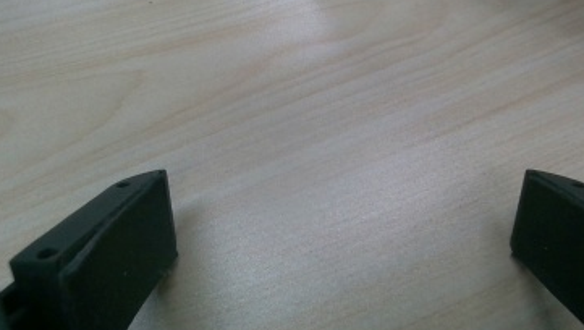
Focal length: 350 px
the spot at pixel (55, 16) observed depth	6.4 in
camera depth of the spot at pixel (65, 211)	4.7 in
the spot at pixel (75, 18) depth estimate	6.3 in
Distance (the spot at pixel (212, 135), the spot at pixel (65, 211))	2.1 in
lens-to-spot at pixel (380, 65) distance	5.6 in
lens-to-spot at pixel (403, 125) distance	5.1 in
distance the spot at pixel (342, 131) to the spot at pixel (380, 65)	1.4 in
